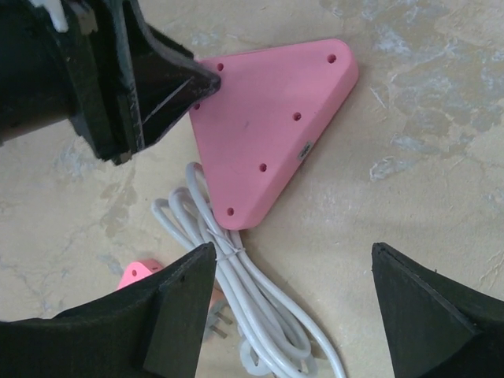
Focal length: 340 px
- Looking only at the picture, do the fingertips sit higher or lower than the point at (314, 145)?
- Lower.
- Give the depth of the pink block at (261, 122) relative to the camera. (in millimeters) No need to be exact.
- Approximately 240 millimetres.
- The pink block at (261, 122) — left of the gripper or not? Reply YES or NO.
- YES.
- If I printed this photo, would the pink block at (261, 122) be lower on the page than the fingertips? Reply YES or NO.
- NO.
